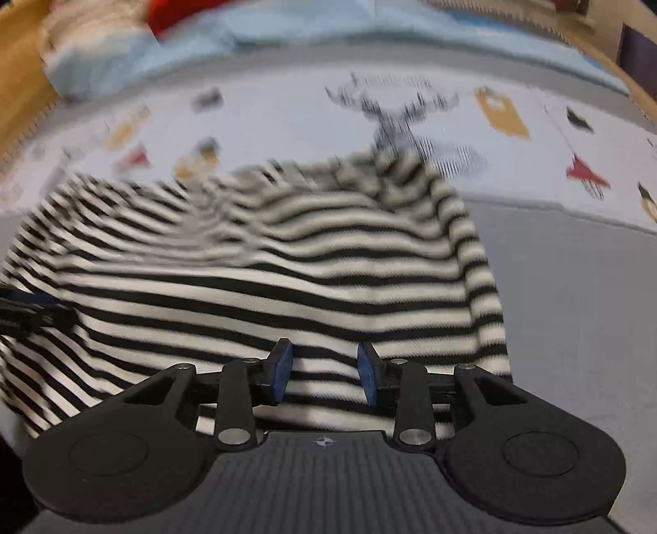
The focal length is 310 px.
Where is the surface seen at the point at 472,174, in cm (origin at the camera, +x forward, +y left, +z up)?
(27.5, -14.8, 10.3)

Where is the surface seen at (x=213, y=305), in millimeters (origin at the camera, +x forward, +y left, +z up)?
(166, 64, -16)

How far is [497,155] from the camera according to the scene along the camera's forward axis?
286 millimetres

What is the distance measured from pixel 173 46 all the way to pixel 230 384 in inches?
36.94

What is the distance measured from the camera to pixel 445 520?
34mm

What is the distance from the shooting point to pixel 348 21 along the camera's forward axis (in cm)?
48.4

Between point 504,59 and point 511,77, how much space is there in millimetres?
105

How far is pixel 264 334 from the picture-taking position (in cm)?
15.5

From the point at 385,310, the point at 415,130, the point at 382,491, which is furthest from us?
the point at 415,130

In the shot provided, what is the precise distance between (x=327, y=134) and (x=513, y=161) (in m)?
0.215

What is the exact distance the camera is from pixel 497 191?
260mm

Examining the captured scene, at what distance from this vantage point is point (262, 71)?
467 millimetres

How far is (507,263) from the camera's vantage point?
22.1 centimetres

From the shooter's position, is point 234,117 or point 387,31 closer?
point 234,117

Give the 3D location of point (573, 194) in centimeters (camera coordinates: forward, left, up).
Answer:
(24.9, -27.2, 9.1)

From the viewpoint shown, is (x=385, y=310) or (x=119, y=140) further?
(x=119, y=140)

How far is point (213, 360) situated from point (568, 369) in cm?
24.3

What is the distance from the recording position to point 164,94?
0.499m

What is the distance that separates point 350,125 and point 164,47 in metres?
0.739

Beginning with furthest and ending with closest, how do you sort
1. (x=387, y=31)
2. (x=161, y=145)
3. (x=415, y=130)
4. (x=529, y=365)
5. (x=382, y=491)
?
(x=387, y=31)
(x=161, y=145)
(x=415, y=130)
(x=529, y=365)
(x=382, y=491)

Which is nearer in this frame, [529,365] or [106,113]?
[529,365]

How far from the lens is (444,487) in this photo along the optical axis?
4.2cm

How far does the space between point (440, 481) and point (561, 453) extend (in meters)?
0.028
